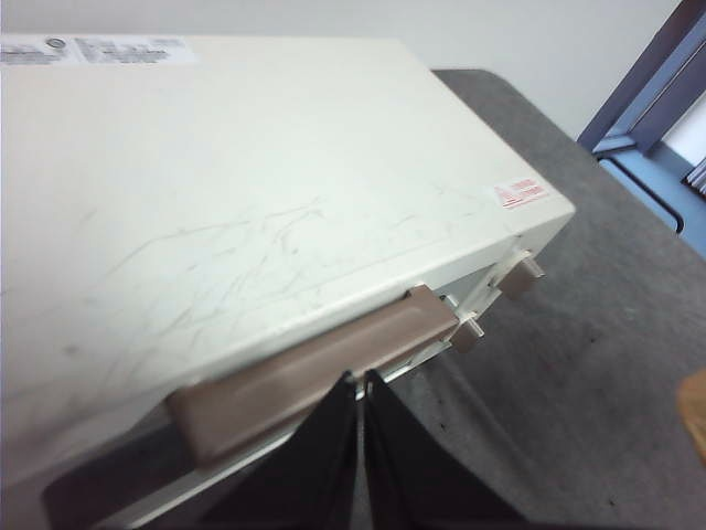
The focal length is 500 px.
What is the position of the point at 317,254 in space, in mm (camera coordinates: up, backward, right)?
(5, -224, -20)

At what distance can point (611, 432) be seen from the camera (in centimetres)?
49.9

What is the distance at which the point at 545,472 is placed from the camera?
0.44 m

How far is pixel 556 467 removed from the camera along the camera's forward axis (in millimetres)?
448

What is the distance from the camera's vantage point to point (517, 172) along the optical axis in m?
0.34

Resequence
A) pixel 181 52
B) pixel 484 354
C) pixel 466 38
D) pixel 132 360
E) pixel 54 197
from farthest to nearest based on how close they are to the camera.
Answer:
1. pixel 466 38
2. pixel 484 354
3. pixel 181 52
4. pixel 54 197
5. pixel 132 360

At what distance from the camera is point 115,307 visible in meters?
0.17

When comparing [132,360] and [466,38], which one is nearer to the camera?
[132,360]

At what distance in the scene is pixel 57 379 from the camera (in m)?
0.15

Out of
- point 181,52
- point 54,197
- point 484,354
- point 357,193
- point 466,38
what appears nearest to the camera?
point 54,197

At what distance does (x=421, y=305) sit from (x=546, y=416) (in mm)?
307

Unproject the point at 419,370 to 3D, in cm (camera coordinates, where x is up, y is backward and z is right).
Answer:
(-9.8, -46.6, 5.4)

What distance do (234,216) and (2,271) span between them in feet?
0.28

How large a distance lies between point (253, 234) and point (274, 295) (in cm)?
3.3

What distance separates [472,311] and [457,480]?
33.4 centimetres

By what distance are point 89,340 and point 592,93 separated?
1378 mm

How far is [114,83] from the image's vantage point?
253 millimetres

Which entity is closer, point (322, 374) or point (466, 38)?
point (322, 374)

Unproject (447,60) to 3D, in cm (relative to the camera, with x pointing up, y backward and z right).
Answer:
(35.8, -87.5, 15.0)

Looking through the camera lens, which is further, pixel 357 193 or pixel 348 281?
pixel 357 193

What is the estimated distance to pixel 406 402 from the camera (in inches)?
17.24

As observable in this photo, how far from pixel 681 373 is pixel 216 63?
1.991ft

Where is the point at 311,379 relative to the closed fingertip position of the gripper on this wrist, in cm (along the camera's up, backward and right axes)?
(-1.8, -6.4, -1.9)

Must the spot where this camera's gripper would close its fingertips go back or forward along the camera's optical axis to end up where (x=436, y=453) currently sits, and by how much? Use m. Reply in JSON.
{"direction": "back", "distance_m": 0.051}

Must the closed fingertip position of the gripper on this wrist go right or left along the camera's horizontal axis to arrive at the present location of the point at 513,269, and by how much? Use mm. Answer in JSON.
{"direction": "right", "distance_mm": 103}

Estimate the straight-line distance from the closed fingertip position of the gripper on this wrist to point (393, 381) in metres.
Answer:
0.32

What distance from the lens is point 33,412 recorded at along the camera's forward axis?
0.14 meters
